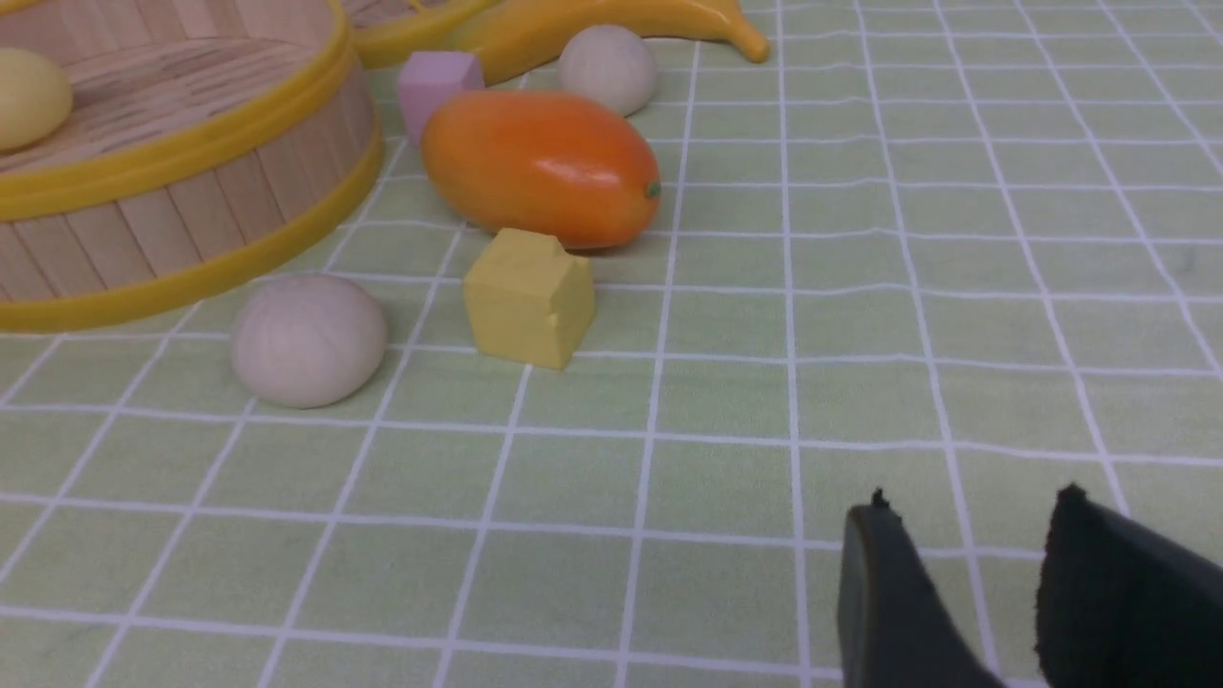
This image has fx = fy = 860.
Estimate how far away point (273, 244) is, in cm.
37.2
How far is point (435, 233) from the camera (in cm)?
38.8
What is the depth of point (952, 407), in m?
0.294
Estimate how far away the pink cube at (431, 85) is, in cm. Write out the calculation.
Physical size ≈ 4.4 cm
Edges: (401, 112), (467, 53)
Size in pixels = √((467 − 401)² + (112 − 53)²) = 89 px
Depth = focal length × physical size ÷ size in pixels = 860 × 4.4 ÷ 89 = 42.5 cm
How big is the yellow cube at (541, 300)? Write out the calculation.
Physical size ≈ 5.2 cm
Edges: (464, 283), (594, 312)
Size in pixels = √((594 − 464)² + (312 − 283)²) = 133 px
